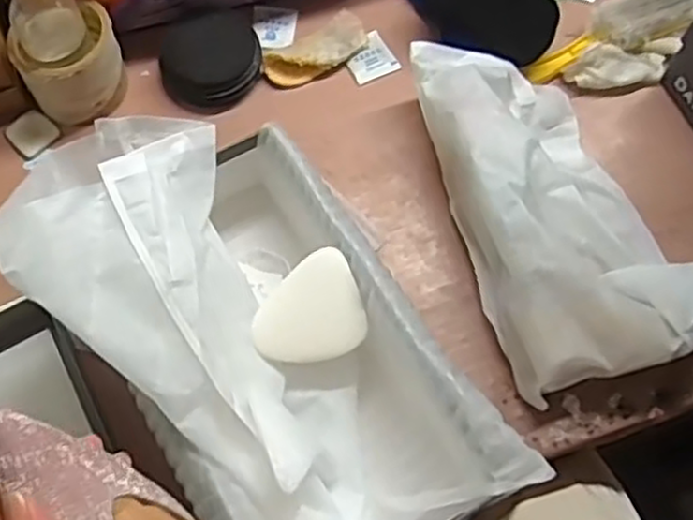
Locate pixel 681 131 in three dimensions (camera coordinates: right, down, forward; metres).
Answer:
(0.286, -0.115, 0.673)

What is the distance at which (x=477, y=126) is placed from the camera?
1.886 ft

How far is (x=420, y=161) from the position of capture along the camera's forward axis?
65.0cm

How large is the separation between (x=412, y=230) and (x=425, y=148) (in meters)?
0.075

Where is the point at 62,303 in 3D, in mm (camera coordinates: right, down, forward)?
(-170, 24, 434)

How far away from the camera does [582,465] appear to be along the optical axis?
0.626 meters

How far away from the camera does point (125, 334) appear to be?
0.442m

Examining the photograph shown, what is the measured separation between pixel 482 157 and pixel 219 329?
23.2 cm

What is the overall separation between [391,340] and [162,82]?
335 mm

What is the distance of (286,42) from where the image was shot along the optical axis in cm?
69.4

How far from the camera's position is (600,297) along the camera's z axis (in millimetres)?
543

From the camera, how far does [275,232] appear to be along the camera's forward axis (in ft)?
2.015

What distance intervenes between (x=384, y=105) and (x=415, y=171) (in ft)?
0.231

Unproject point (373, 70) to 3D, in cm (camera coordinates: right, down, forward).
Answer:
(2.3, -17.9, 68.8)

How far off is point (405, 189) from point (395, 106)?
7.9 cm

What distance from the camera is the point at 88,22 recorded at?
2.007 ft

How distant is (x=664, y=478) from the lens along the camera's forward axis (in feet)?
4.049
